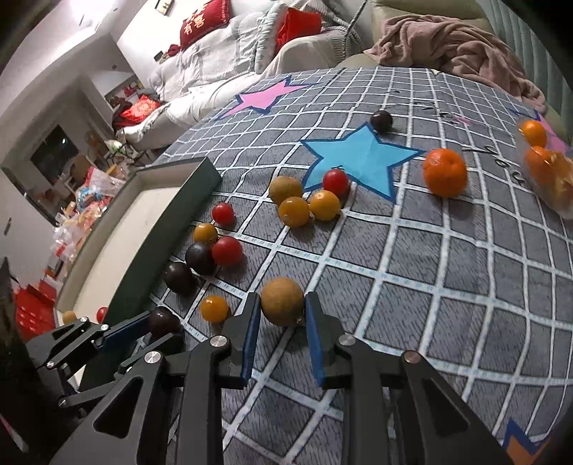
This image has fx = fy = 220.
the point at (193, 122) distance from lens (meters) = 1.273
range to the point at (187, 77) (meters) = 1.571
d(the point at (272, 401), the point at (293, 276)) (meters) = 0.082
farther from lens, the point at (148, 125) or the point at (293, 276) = point at (148, 125)
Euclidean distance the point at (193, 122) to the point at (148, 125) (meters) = 0.836
